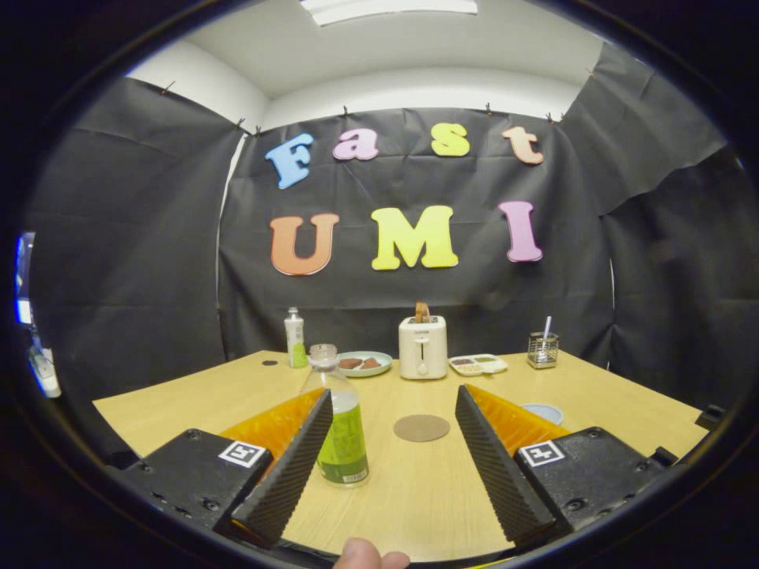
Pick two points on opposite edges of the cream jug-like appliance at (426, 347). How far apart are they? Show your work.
Real span ≈ 12.1 cm
Edge pixels: (399, 348), (446, 347)
Span in the image = √((446 − 399)² + (348 − 347)²) = 47 px
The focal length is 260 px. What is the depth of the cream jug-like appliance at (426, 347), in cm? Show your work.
Depth = focal length × real span / span in the image = 260 × 12.1 / 47 = 66.9 cm
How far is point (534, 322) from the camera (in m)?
0.916
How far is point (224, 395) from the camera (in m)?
0.424
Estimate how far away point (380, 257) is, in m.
0.998
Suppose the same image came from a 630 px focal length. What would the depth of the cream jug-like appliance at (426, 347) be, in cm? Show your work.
Depth = focal length × real span / span in the image = 630 × 12.1 / 47 = 162.2 cm
